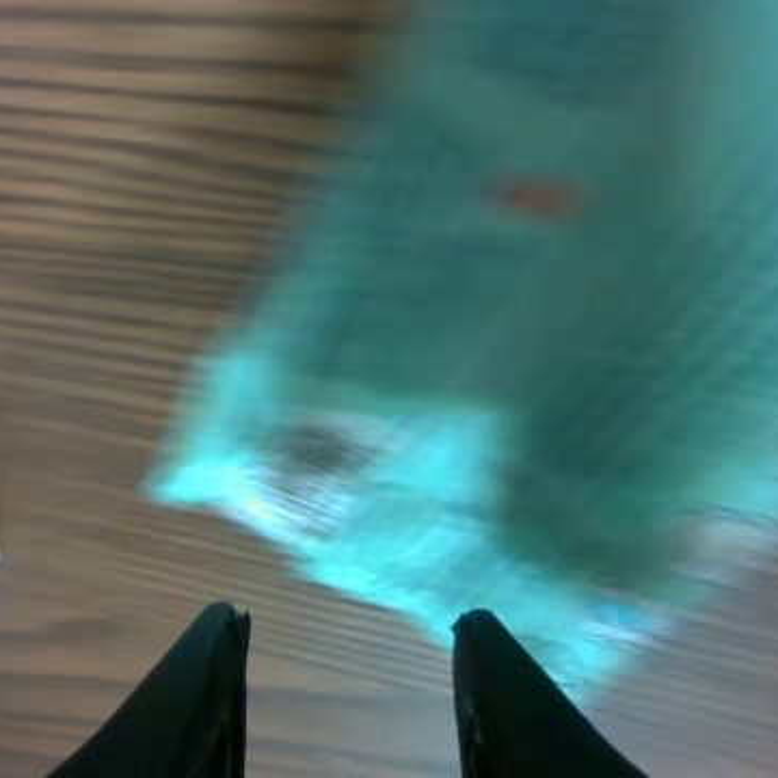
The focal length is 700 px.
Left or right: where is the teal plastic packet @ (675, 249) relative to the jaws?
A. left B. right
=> B. right
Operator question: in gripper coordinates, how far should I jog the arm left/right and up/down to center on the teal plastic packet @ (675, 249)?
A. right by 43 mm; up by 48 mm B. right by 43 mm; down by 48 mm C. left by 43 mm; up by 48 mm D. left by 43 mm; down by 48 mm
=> A. right by 43 mm; up by 48 mm
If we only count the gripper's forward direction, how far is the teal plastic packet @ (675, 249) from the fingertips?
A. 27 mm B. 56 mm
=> A. 27 mm
